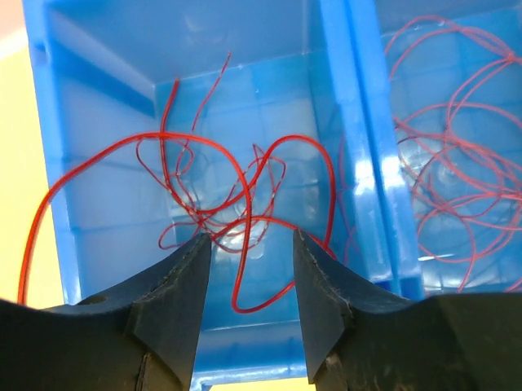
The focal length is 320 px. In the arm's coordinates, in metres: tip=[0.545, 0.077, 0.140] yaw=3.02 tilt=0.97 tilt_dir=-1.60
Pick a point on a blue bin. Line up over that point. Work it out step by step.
Blue bin: pixel (108, 57)
Spot straight below the gripper: (274, 233)
Gap right in the image ≈ -0.093 m
Gap up in the image ≈ 0.110 m
Image right, in the arm's axes = (cos(yaw), sin(yaw)) = (cos(3.02), sin(3.02)) = (-0.993, 0.121)
Image up, in the arm's axes = (-sin(yaw), cos(yaw)) = (-0.121, -0.993)
Move = gap right × image right + gap up × image up = -0.093 × (-0.993, 0.121) + 0.110 × (-0.121, -0.993) = (0.079, -0.120) m
New position = tip + move = (0.545, 0.077) + (0.079, -0.120) = (0.624, -0.043) m
Distance to move = √(0.079² + (-0.120)²) = 0.144 m
Lined up to begin with (within 0.02 m)? 0.144 ≥ 0.02, so no
